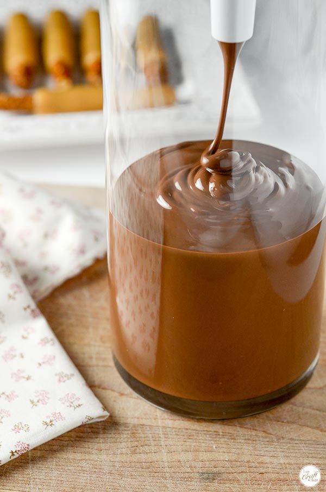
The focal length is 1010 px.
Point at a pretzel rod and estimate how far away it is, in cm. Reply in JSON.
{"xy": [20, 51], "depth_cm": 93.2}
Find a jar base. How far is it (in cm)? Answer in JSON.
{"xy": [215, 406], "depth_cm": 50.4}
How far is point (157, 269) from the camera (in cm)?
48.0
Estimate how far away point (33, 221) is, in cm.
59.6
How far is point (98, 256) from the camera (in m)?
0.59
